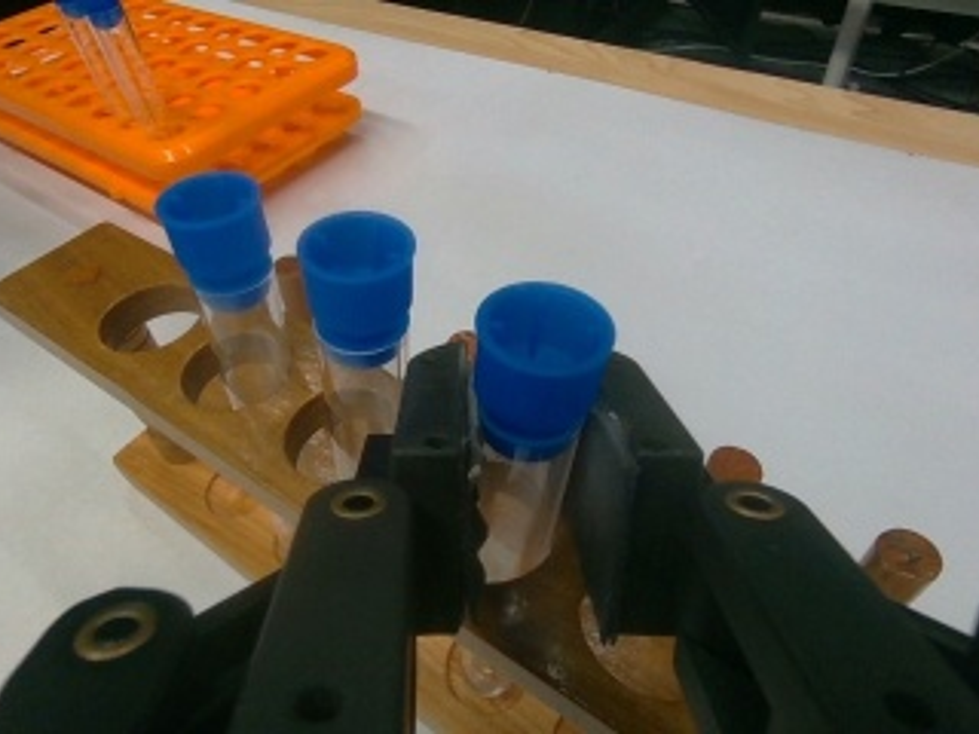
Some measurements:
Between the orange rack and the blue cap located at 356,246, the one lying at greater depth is the orange rack.
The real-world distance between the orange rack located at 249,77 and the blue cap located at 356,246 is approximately 11 in.
